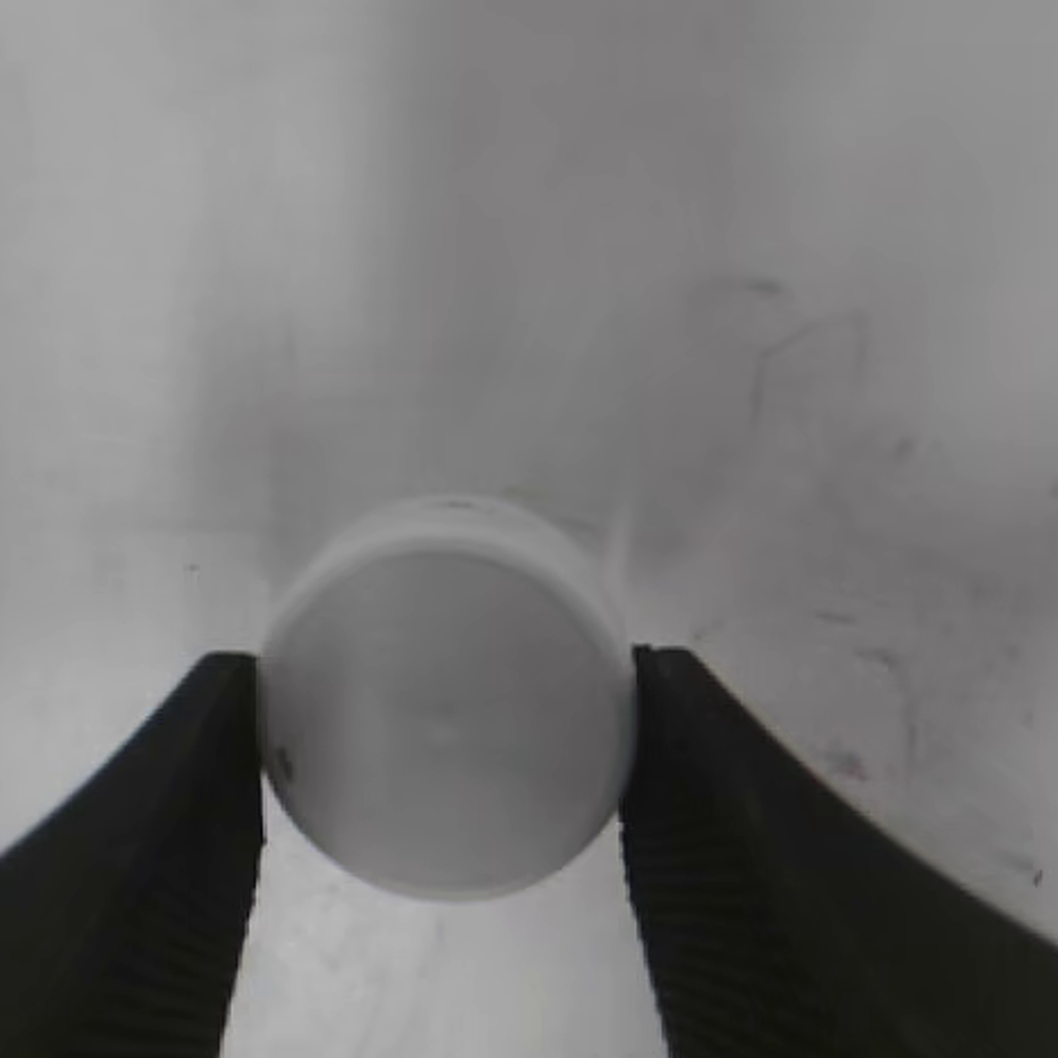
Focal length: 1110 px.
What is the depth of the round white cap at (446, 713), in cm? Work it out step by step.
Actual size ≈ 4.3 cm
Edge pixels: (438, 497), (454, 900)
Size in the image = √((454 - 438)² + (900 - 497)²) = 403 px
Depth = focal length × actual size / size in the image = 1110 × 4.3 / 403 = 11.8 cm
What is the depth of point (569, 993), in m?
0.14
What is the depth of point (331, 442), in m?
0.13
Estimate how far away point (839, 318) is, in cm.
12.3
